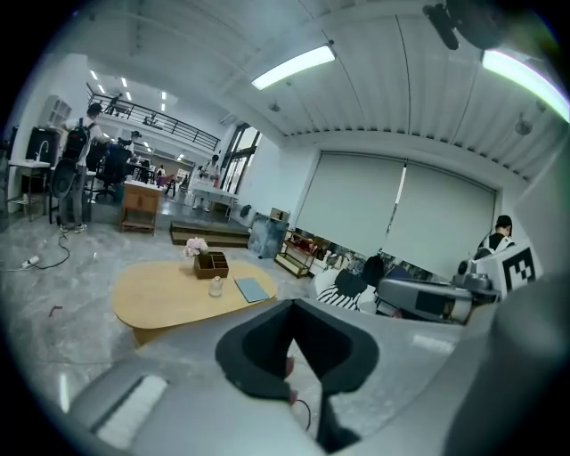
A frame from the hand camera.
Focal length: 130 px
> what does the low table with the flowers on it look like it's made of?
light wood
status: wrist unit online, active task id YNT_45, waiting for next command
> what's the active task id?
YNT_45
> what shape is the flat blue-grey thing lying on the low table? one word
rectangular
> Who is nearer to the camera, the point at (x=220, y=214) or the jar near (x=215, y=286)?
The jar near (x=215, y=286)
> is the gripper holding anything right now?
no, the gripper looks open and isn't holding anything.
